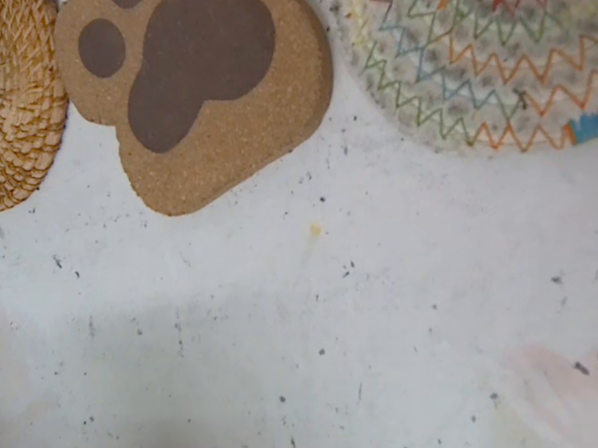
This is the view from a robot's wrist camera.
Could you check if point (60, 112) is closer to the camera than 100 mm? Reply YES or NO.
NO.
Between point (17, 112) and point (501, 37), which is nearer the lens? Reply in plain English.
Closer: point (501, 37)
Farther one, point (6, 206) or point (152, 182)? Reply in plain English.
Point (6, 206), by depth.
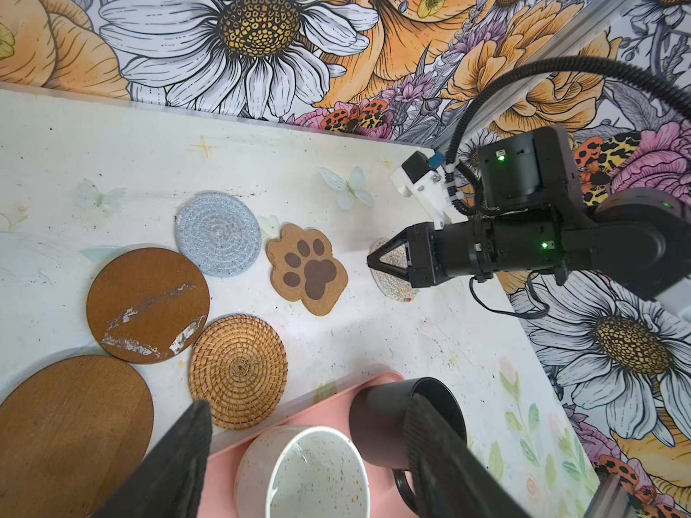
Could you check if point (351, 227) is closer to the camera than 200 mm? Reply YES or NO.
NO.
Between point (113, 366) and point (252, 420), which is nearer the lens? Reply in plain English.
Closer: point (113, 366)
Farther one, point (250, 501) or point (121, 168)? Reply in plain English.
Point (121, 168), by depth.
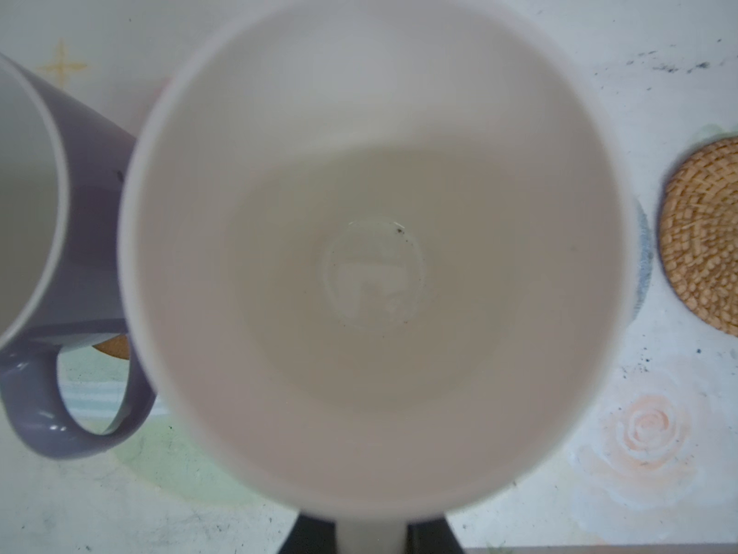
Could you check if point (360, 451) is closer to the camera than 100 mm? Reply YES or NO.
YES.
